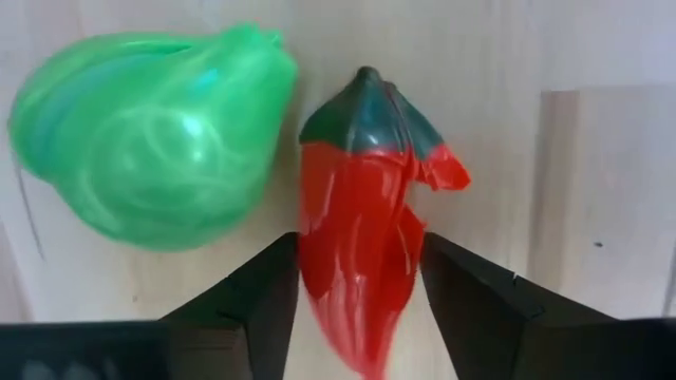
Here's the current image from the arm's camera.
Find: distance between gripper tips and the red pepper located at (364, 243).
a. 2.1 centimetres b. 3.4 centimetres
a
